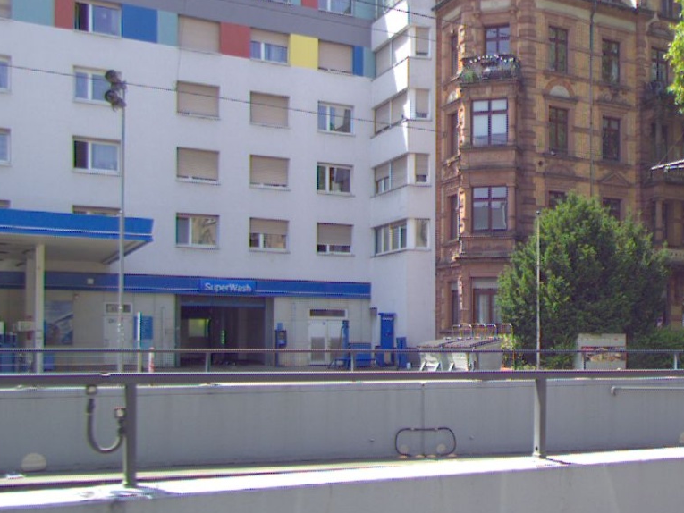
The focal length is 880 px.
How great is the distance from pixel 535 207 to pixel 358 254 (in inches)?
402

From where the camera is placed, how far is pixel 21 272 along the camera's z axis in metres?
38.0

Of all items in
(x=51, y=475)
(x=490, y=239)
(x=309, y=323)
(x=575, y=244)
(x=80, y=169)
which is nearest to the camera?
(x=51, y=475)

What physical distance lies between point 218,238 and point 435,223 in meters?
9.75

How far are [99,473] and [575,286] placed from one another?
22931 mm

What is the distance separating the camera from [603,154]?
41213 mm

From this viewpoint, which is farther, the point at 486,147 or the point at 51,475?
the point at 486,147

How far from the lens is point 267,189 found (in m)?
42.3

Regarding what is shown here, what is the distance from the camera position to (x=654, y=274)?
3191 centimetres

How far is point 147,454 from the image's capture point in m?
11.2

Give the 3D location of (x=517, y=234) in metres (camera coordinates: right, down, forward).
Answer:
(7.32, -0.91, 36.31)

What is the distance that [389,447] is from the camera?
12.5m

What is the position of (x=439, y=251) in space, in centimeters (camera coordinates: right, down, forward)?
(441, -21, 3937)

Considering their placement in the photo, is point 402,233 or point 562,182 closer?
point 562,182

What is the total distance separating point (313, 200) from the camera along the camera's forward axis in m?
43.0

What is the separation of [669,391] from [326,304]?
29454 mm

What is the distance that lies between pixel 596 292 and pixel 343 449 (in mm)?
20568

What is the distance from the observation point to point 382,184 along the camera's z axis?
4425 centimetres

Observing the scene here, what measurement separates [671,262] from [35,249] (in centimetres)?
2527

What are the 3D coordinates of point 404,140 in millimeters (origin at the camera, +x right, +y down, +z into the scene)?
(2928, -5003, 40139)

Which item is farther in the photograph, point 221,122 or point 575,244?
point 221,122

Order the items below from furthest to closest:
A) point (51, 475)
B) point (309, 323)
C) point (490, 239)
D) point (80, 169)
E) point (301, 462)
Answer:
point (309, 323) → point (80, 169) → point (490, 239) → point (301, 462) → point (51, 475)

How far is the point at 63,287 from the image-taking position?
128 feet
